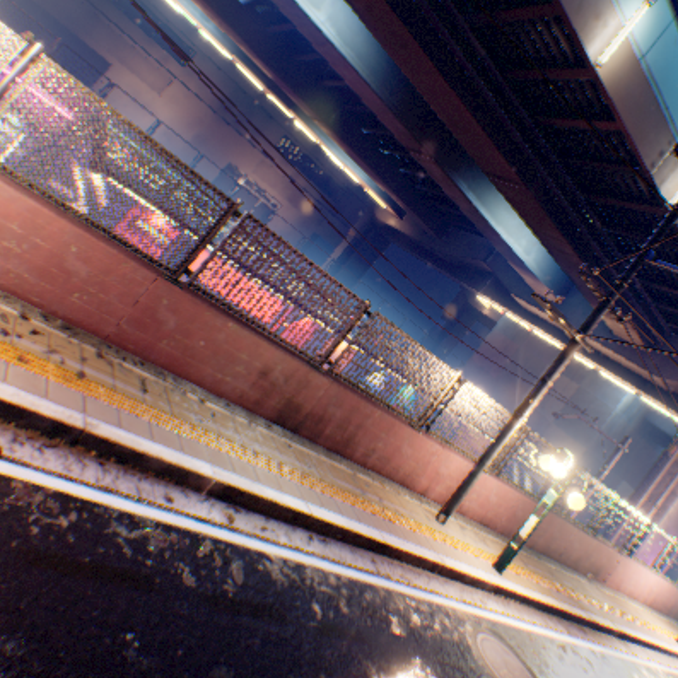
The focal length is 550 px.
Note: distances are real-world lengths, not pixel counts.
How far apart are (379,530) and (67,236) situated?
5309 mm

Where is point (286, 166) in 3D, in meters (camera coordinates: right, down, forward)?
(-4.70, -16.49, 51.15)

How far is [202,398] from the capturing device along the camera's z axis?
7608 mm

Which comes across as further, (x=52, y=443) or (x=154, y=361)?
(x=154, y=361)

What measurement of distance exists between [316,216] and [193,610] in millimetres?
52378

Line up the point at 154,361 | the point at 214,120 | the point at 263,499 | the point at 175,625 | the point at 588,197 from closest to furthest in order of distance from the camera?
the point at 175,625, the point at 263,499, the point at 154,361, the point at 588,197, the point at 214,120

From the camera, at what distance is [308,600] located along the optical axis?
18.8 ft

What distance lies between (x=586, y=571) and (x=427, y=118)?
15.5 metres

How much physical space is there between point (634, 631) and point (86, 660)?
13917 mm

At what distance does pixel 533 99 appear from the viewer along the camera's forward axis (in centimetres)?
1394

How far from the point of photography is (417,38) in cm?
1240

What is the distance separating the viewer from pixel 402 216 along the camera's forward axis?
39.8m

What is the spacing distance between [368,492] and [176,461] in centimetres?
382

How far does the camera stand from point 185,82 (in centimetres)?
4497

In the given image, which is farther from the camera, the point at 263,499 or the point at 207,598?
the point at 263,499

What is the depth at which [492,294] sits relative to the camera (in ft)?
105

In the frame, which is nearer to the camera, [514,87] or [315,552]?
[315,552]

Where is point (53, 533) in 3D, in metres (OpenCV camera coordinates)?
(-1.92, 1.30, 4.36)

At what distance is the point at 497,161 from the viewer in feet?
50.6

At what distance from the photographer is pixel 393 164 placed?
31781 millimetres

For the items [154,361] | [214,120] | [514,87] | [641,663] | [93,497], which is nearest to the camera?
[93,497]

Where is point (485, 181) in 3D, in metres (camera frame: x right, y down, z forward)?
(6.18, -6.60, 21.50)

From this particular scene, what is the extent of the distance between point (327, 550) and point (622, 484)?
1443 inches
